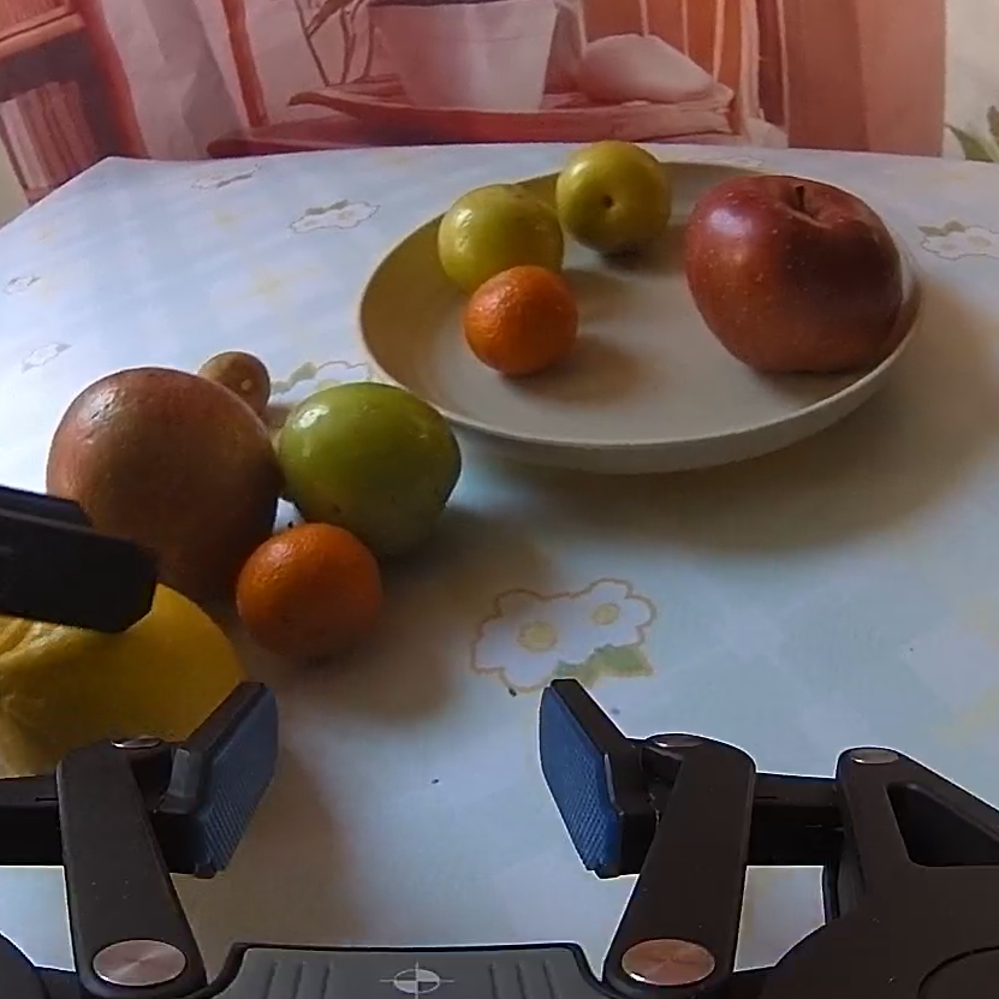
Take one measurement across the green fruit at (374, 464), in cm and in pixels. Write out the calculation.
Real size ~ 4.7 cm
Endpoints: (286, 420), (446, 501)
Size in pixels = sqrt((446 - 286)**2 + (501 - 420)**2) = 179 px
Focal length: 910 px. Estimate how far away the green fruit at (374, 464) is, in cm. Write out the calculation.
Depth = focal length * real size / size in pixels = 910 * 4.7 / 179 = 23.9 cm
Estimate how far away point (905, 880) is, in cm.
6.3
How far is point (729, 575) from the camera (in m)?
0.220
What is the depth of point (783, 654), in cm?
19.8
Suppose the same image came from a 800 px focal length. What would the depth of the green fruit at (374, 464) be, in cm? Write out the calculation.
Depth = focal length * real size / size in pixels = 800 * 4.7 / 179 = 21.0 cm
